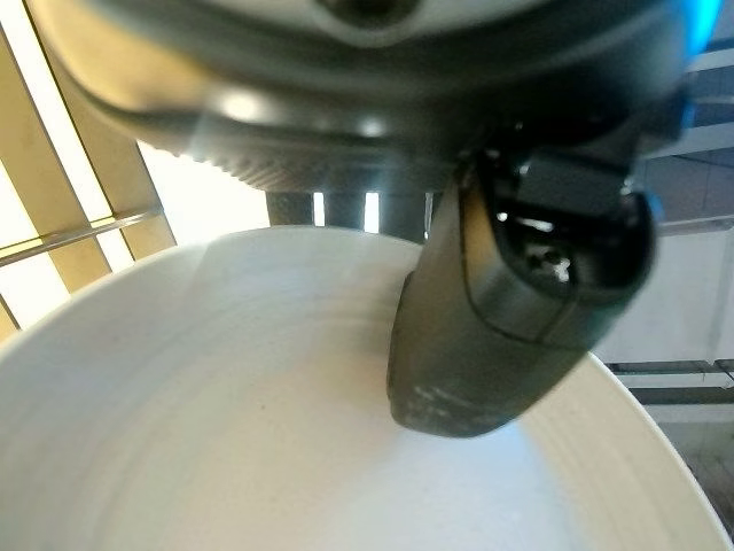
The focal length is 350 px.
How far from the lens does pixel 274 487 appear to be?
0.314ft

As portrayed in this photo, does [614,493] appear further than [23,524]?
Yes

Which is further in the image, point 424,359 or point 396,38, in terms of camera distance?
point 424,359

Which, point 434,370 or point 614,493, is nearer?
point 434,370

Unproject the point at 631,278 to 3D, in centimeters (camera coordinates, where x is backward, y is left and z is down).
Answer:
(-5.5, -4.0, -0.2)

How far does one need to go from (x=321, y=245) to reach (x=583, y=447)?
0.331ft

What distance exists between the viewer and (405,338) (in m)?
0.085

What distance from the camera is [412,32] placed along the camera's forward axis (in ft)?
0.184

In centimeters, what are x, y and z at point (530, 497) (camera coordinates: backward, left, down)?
(-10.8, -4.7, 6.4)

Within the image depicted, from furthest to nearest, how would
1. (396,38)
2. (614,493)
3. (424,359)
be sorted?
1. (614,493)
2. (424,359)
3. (396,38)

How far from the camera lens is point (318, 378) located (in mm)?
101

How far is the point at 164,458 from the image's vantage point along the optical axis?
0.301 ft

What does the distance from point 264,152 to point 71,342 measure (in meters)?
0.057

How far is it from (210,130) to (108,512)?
91 millimetres

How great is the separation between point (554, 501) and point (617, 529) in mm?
20

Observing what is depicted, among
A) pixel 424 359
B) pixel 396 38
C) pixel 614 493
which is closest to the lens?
pixel 396 38

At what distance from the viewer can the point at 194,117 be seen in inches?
2.50

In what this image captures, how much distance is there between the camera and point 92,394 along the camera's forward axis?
0.079m

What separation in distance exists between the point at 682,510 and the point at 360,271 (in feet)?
0.382

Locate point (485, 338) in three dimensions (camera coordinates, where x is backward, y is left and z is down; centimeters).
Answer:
(-6.3, -1.9, 0.9)

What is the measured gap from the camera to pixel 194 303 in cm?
8.6

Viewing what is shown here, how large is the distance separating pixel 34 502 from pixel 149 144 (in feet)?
0.254

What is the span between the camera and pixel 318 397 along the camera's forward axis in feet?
0.331
